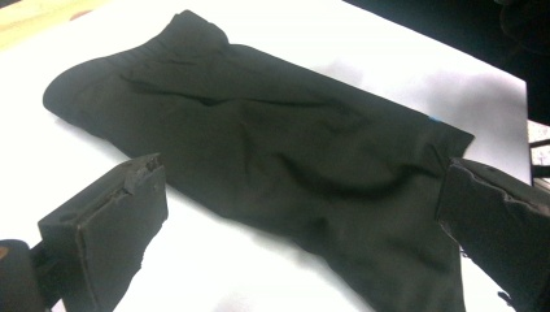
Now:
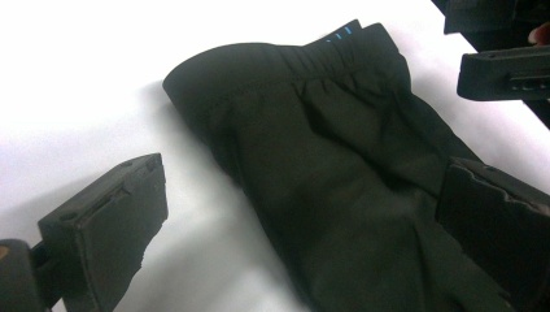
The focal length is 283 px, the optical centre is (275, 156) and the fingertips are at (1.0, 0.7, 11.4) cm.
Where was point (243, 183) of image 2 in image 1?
[105, 136]
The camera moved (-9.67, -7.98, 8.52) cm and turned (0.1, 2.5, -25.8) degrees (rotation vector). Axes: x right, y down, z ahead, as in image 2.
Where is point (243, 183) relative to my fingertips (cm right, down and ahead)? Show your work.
Match in image 1: (105, 136)
Lens distortion: small
Without the rotation = (105, 136) rotated by (-0.1, -2.5, 25.8) degrees = (115, 59)
Parallax in x = 115 - 243 = -128 px
Pixels from centre = 115 - 275 = -160 px
Depth = (focal length * move right - pixels from centre * move ahead) / parallax = (283 * (-9.67) - (-160) * 8.52) / (-128) = (-2736.61 - (-1363.2)) / (-128) = -1373.41 / (-128) = 10.7 cm
Right of the camera = (x - centre x) * depth / focal length = (243 - 275) * 10.7 / 283 = -1.2 cm
Down from the camera = (y - centre y) * depth / focal length = (183 - 156) * 10.7 / 283 = 1.0 cm
From the fingertips = (right, down, depth) - fingertips = (-1.2, 1.0, 10.7) - (1.0, 0.7, 11.4) = (-2.2, 0.3, -0.7) cm
Between the fingers? maybe
